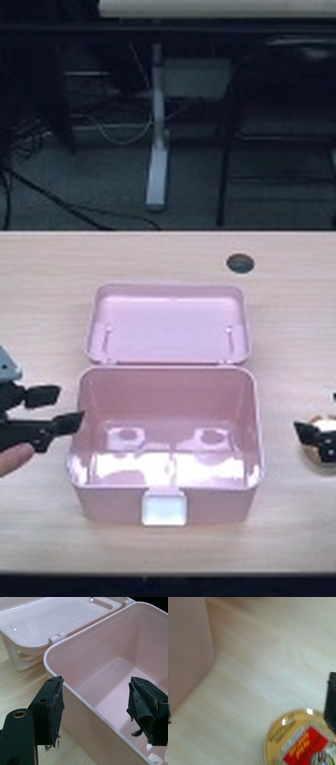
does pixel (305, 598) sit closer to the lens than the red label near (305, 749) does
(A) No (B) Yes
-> (A) No
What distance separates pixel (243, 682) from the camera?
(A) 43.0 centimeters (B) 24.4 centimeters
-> (B) 24.4 centimeters
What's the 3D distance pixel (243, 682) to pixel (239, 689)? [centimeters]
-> 0.9 centimeters.
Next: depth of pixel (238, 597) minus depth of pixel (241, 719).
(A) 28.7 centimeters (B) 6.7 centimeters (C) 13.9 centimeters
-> (B) 6.7 centimeters
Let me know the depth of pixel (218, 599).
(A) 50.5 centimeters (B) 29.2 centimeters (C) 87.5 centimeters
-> (B) 29.2 centimeters
